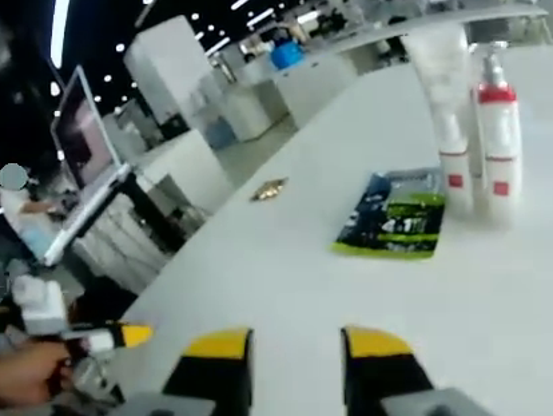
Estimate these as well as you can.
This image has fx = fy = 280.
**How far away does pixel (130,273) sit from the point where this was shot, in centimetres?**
approximately 162.2cm

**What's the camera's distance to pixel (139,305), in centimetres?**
approximately 43.1cm

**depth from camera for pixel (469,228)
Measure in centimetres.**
approximately 23.1cm

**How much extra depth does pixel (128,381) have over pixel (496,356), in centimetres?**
approximately 15.7cm

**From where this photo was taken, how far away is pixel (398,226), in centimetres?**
approximately 28.5cm

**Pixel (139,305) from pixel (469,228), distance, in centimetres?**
approximately 50.2cm

